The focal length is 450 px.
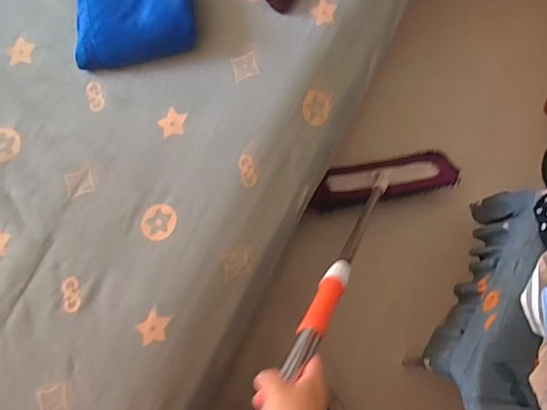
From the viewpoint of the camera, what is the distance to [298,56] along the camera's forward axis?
772 mm

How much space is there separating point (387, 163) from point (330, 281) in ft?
2.194

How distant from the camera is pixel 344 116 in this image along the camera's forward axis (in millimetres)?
813

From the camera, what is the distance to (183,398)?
2.314ft

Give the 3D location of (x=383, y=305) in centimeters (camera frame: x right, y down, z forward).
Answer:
(30.4, 27.5, 119.2)

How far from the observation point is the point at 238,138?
2.440 ft

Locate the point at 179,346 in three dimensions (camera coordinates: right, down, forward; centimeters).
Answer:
(-13.7, 21.4, 69.6)

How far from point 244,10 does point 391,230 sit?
0.671 m

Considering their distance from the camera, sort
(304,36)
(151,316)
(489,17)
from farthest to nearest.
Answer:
(489,17), (304,36), (151,316)

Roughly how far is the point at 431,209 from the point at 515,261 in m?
0.390

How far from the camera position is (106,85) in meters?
0.789

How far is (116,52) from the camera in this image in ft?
2.529

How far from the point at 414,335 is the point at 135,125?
855 mm

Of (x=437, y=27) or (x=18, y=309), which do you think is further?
(x=437, y=27)

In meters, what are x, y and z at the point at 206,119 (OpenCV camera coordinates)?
(-0.108, -0.143, 0.762)

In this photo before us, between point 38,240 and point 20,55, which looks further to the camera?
point 20,55

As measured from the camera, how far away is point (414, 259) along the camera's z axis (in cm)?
116.6

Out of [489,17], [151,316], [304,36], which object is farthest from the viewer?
[489,17]

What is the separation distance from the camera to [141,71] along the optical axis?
31.08 inches

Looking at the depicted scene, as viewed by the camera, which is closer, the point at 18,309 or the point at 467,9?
the point at 18,309

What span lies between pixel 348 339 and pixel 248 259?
59.7 centimetres

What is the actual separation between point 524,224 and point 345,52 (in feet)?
1.485

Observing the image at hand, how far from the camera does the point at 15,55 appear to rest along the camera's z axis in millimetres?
825
